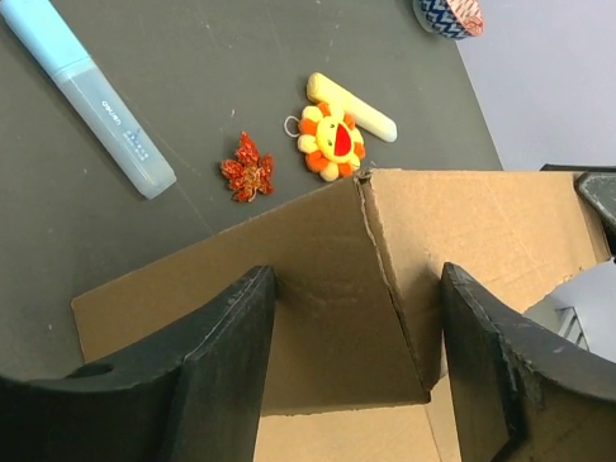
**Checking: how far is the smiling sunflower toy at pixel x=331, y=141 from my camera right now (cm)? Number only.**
39.1

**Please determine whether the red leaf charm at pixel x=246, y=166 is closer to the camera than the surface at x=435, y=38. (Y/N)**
Y

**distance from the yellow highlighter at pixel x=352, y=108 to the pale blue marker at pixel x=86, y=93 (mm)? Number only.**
232

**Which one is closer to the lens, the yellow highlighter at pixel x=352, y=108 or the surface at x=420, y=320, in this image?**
surface at x=420, y=320

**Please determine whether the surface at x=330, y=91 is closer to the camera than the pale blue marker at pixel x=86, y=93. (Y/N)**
N

